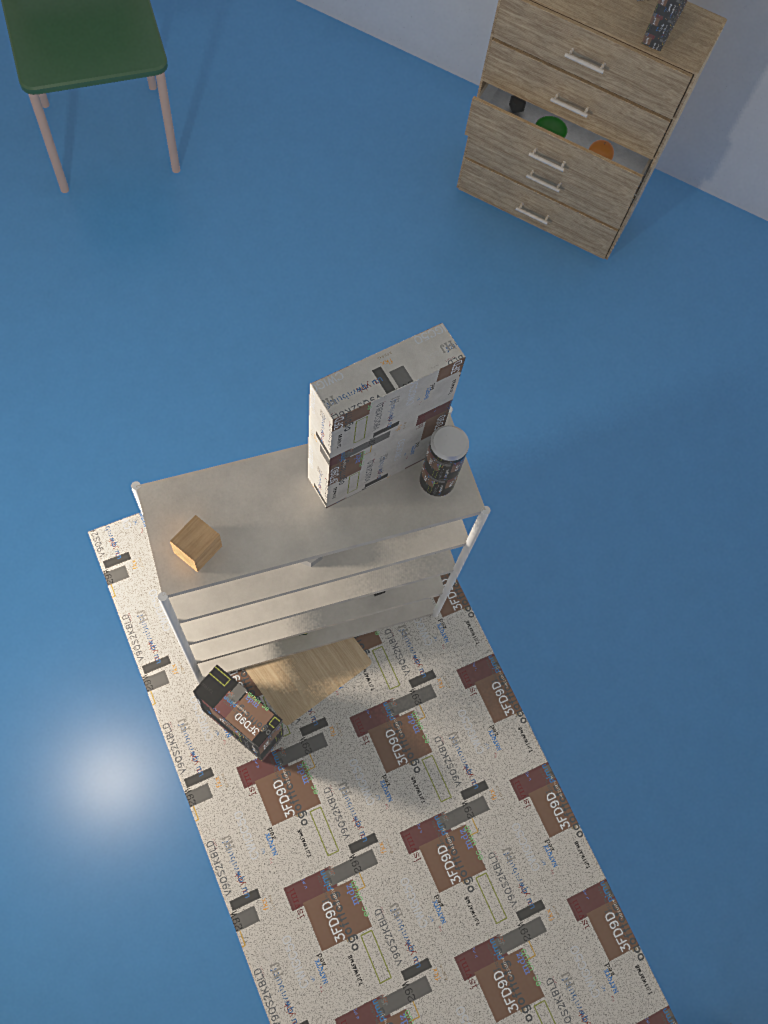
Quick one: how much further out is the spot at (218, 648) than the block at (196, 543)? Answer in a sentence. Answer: The gap is 0.41 m.
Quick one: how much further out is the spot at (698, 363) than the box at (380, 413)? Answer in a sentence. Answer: The gap is 2.03 m.
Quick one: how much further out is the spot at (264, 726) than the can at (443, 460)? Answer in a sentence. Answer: The gap is 0.34 m.
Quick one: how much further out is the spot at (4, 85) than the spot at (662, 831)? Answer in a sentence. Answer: The gap is 0.76 m.
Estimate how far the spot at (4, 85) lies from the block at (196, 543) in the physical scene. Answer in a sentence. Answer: It comes to 2.83 m.
